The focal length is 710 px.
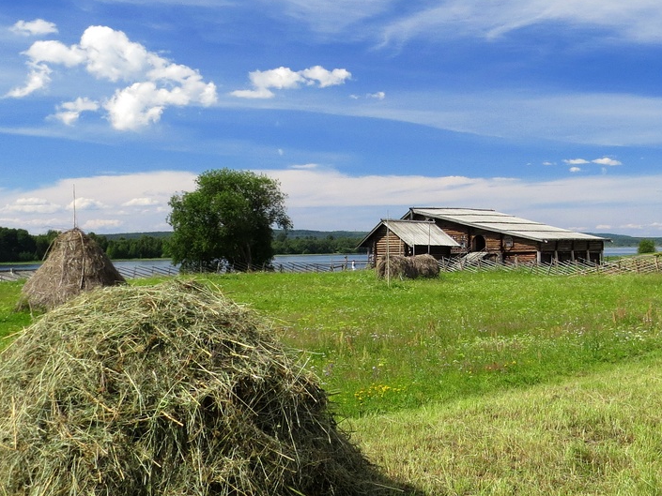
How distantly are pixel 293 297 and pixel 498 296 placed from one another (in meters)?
8.59

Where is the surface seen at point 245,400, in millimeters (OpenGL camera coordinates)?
(-644, -1190, -5599)

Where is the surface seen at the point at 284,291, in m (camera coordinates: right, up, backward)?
(-2.03, -2.03, -33.36)

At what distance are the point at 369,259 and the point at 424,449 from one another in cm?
4876

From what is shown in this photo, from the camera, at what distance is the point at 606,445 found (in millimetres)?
7922

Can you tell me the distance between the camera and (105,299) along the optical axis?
6.34 m

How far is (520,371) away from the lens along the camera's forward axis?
528 inches

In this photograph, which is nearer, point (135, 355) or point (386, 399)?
point (135, 355)

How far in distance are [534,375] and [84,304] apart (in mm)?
9212

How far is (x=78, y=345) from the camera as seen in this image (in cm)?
587

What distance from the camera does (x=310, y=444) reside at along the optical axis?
574 cm

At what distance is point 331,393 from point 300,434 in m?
6.18

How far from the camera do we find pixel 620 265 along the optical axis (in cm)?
5404

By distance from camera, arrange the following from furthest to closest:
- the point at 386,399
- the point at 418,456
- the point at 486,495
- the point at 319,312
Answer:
the point at 319,312 > the point at 386,399 > the point at 418,456 > the point at 486,495

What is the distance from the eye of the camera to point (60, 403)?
223 inches

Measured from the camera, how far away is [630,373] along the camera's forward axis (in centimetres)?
1235

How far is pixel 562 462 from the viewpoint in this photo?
740 cm

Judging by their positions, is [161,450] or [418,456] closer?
[161,450]

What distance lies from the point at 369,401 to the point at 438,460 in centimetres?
406

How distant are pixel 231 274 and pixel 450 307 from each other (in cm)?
2619

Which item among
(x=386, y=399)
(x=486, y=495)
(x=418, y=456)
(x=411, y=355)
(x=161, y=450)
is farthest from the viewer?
(x=411, y=355)

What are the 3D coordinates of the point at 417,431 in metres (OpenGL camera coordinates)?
(1.11, -2.35, -8.92)

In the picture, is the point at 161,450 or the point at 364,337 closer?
the point at 161,450
